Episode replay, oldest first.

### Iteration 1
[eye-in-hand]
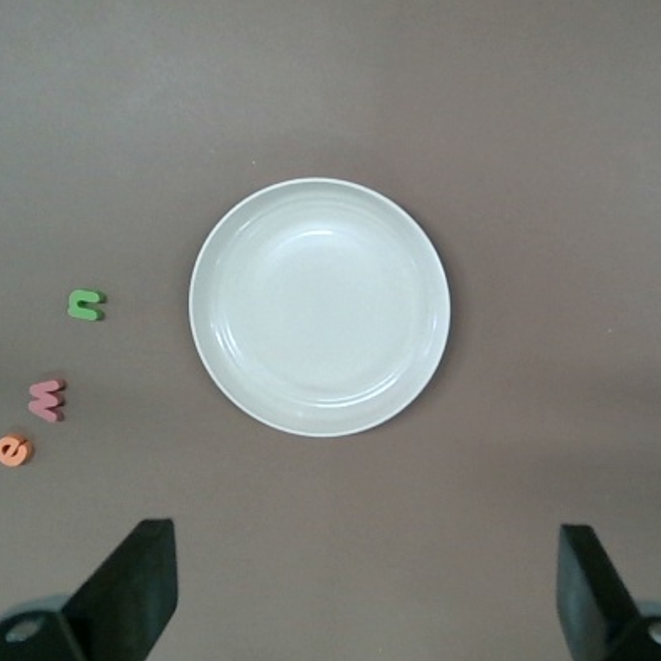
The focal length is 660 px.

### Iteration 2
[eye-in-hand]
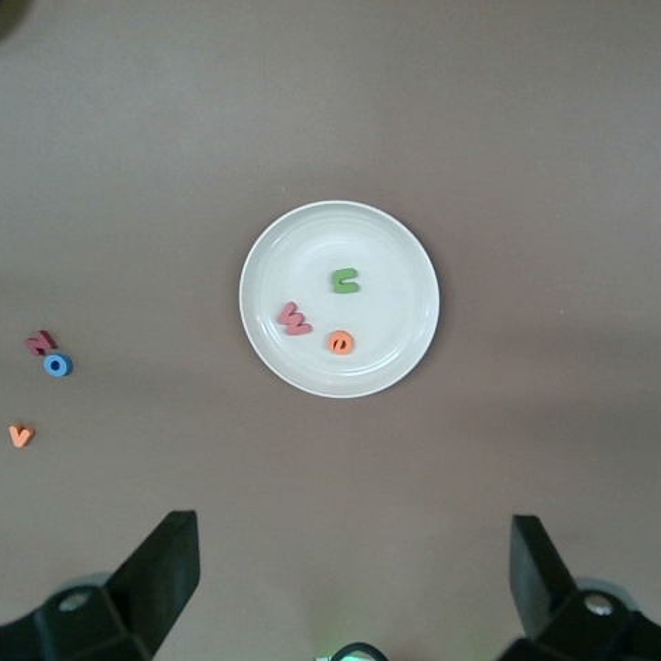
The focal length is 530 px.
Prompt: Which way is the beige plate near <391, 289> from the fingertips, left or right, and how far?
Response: Right 1cm

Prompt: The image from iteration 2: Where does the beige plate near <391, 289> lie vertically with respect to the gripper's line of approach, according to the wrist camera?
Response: Up 6cm

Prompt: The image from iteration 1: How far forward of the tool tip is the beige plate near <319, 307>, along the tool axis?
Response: 35cm

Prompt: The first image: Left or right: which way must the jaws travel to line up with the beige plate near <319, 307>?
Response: Left

